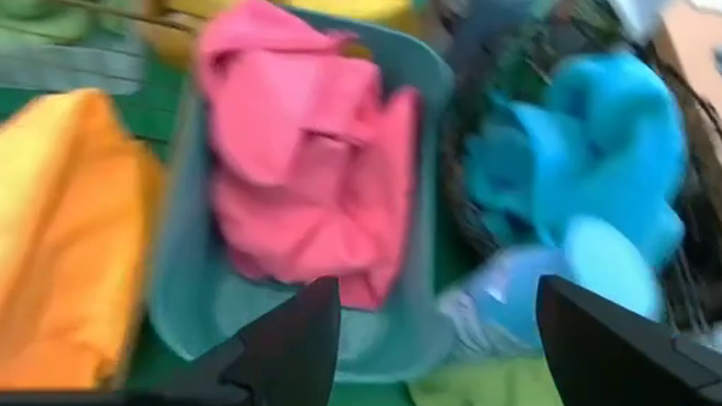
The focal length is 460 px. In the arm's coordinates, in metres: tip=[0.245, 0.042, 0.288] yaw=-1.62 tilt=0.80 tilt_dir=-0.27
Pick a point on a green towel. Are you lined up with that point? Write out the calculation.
Green towel: at (491, 403)
Going straight down, the gripper lands at: (326, 393)
Error right in the picture ≈ 0.147 m
Error up in the picture ≈ -0.005 m
Picture right, in the arm's axes = (cos(yaw), sin(yaw)) = (cos(-1.62), sin(-1.62)) = (-0.049, -0.999)
Picture up, in the arm's axes = (-sin(yaw), cos(yaw)) = (0.999, -0.049)
Move = error right * picture right + error up * picture up = 0.147 * (-0.049, -0.999) + (-0.005) * (0.999, -0.049) = (-0.012, -0.147) m
New position = tip + move = (0.245, 0.042) + (-0.012, -0.147) = (0.233, -0.105) m
Distance to move = sqrt((-0.012)^2 + (-0.147)^2) = 0.147 m
Lined up (within 0.02 m)? 0.147 >= 0.02, so no
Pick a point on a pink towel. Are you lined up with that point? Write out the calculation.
Pink towel: at (314, 147)
Going straight down, the gripper lands at: (326, 393)
Error right in the picture ≈ -0.029 m
Error up in the picture ≈ 0.165 m
Picture right, in the arm's axes = (cos(yaw), sin(yaw)) = (cos(-1.62), sin(-1.62)) = (-0.049, -0.999)
Picture up, in the arm's axes = (-sin(yaw), cos(yaw)) = (0.999, -0.049)
Move = error right * picture right + error up * picture up = -0.029 * (-0.049, -0.999) + 0.165 * (0.999, -0.049) = (0.166, 0.021) m
New position = tip + move = (0.245, 0.042) + (0.166, 0.021) = (0.411, 0.063) m
Distance to move = sqrt(0.166^2 + 0.021^2) = 0.167 m
Lined up (within 0.02 m)? 0.167 >= 0.02, so no
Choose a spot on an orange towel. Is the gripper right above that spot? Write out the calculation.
Orange towel: at (51, 176)
Going straight down, the gripper lands at: (326, 393)
Error right in the picture ≈ -0.199 m
Error up in the picture ≈ 0.125 m
Picture right, in the arm's axes = (cos(yaw), sin(yaw)) = (cos(-1.62), sin(-1.62)) = (-0.049, -0.999)
Picture up, in the arm's axes = (-sin(yaw), cos(yaw)) = (0.999, -0.049)
Move = error right * picture right + error up * picture up = -0.199 * (-0.049, -0.999) + 0.125 * (0.999, -0.049) = (0.135, 0.193) m
New position = tip + move = (0.245, 0.042) + (0.135, 0.193) = (0.380, 0.235) m
Distance to move = sqrt(0.135^2 + 0.193^2) = 0.236 m
Lined up (within 0.02 m)? 0.236 >= 0.02, so no
